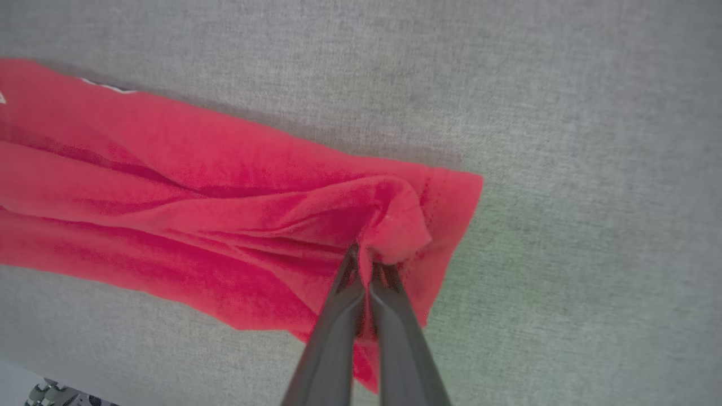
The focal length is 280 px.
How far from the camera would you say the spot at (447, 25) is (mm)?
113 millimeters
What's the depth of the spot at (287, 48) in this frame (mm)?
121 millimeters
Which has the lower depth value, the spot at (519, 369) or the spot at (215, 336)?
the spot at (519, 369)
Depth to the spot at (79, 232), please. (Unit: mm)
137 millimeters
